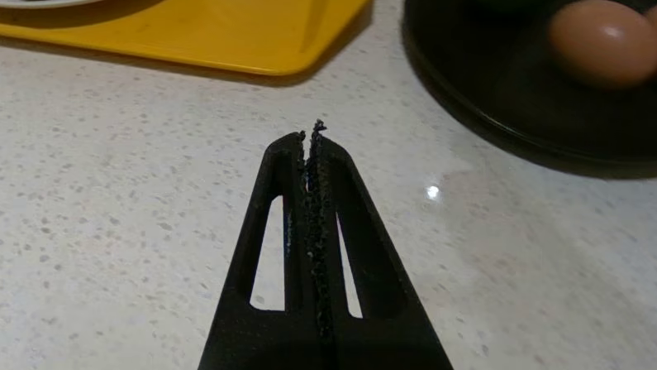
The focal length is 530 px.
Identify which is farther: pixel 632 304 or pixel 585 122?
pixel 585 122

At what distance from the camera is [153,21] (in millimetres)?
314

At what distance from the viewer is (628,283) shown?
0.853 ft

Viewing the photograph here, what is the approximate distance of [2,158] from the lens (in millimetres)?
247

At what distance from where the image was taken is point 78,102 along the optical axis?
0.274 meters

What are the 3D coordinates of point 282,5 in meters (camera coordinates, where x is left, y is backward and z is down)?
(0.030, -0.333, -0.113)

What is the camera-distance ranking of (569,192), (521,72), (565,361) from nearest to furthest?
(565,361)
(569,192)
(521,72)

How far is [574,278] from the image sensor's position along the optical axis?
0.257m

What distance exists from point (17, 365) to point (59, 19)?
21.0 cm

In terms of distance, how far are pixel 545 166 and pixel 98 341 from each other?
0.234m

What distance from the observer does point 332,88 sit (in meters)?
0.304

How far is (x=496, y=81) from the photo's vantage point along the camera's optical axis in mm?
309

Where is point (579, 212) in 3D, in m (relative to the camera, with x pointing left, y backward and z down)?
(-0.121, -0.279, 0.013)

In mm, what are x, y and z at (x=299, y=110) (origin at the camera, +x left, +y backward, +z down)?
(17, -291, -40)

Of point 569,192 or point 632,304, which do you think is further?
point 569,192

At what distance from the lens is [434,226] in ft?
0.854

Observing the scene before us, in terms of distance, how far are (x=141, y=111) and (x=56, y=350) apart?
131 mm

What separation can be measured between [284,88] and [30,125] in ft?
0.455

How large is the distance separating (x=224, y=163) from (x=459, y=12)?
7.05 inches

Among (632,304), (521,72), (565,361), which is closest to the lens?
(565,361)

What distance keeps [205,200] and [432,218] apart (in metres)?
0.109

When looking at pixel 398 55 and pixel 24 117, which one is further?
pixel 398 55

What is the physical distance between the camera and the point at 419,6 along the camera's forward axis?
1.090 feet
